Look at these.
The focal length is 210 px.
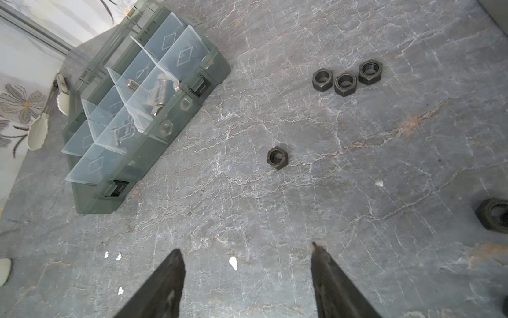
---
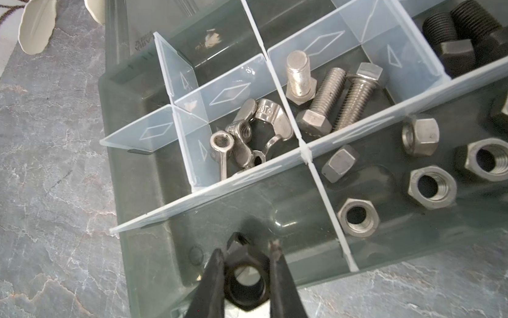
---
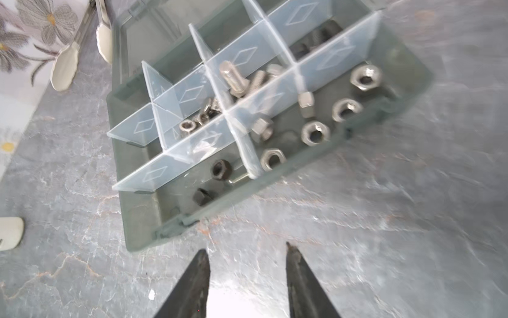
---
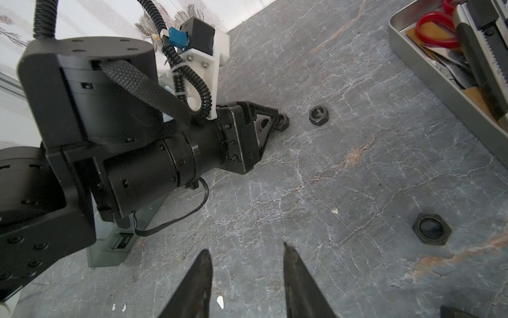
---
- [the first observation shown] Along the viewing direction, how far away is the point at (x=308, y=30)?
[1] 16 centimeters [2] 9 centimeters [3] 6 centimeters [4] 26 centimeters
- 4
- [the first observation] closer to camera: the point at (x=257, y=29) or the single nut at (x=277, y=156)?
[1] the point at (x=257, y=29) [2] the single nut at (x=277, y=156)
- 2
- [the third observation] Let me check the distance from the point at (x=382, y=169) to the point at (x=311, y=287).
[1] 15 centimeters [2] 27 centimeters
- 1
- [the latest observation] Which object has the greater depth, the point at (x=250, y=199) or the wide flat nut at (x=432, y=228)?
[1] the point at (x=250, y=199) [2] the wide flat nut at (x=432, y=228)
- 1
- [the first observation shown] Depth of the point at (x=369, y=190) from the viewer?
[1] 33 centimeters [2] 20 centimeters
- 2
